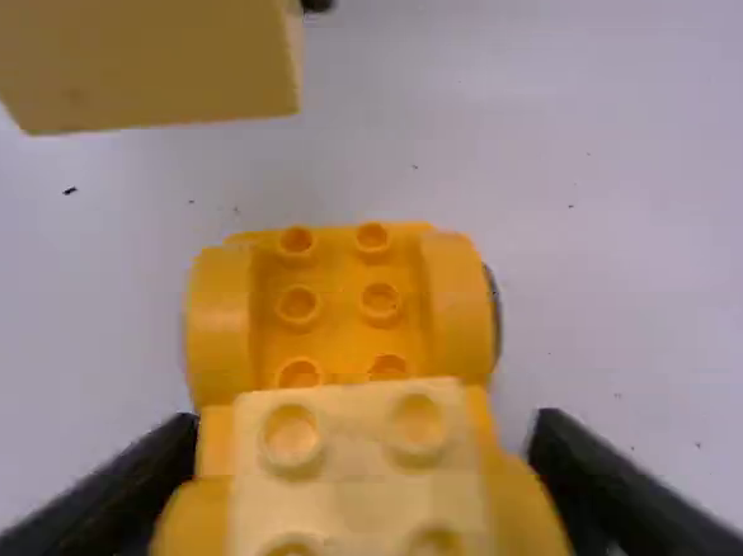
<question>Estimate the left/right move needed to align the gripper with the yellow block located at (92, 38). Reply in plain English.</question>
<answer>0.028 m left, roughly.</answer>
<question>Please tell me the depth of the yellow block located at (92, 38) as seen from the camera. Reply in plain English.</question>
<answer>Its depth is about 0.049 m.</answer>
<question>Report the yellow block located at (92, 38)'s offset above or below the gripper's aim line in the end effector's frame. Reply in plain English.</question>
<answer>0.071 m up in the tool frame.</answer>
